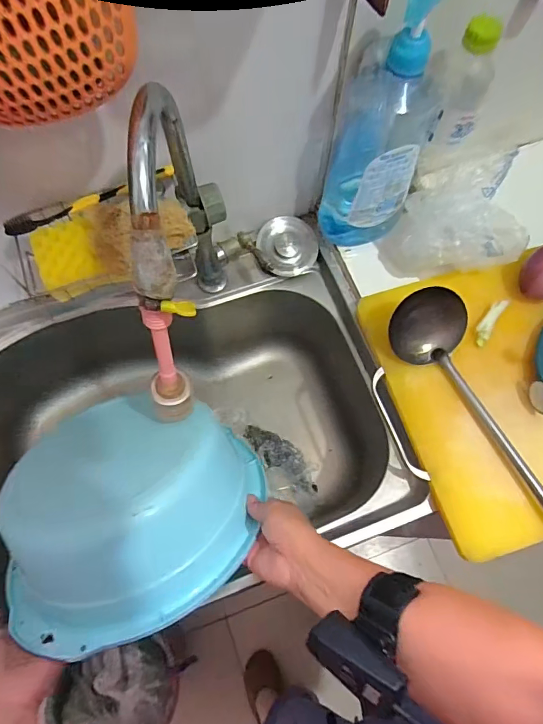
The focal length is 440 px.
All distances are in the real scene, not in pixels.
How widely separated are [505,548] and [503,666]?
0.22 meters

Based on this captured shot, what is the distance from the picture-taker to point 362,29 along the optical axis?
0.42m

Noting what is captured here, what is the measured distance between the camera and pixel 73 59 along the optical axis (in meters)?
0.26

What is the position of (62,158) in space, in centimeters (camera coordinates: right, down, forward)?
(-20.4, -19.8, 43.3)

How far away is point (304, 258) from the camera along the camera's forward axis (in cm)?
61.4

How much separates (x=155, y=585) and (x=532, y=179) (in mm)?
839

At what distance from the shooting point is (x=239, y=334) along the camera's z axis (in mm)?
758

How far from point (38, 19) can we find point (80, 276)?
219 mm

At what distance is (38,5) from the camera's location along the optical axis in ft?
0.78

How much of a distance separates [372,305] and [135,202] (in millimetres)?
343

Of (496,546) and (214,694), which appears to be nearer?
(496,546)

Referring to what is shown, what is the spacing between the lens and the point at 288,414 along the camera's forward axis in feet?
2.35

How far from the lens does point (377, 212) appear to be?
550mm

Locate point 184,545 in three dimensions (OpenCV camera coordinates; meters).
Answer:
(-0.086, 0.182, 0.424)

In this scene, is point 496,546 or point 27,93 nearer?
point 27,93

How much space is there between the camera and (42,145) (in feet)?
1.37

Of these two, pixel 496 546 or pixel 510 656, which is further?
pixel 496 546

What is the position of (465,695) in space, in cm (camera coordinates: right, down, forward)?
(12.5, 21.6, 27.3)

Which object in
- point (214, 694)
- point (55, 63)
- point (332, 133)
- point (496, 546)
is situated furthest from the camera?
point (214, 694)

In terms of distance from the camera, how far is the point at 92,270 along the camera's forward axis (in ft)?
1.41

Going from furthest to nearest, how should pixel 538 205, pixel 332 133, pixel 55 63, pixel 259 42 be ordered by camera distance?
1. pixel 538 205
2. pixel 332 133
3. pixel 259 42
4. pixel 55 63

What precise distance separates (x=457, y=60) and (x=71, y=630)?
2.257 feet
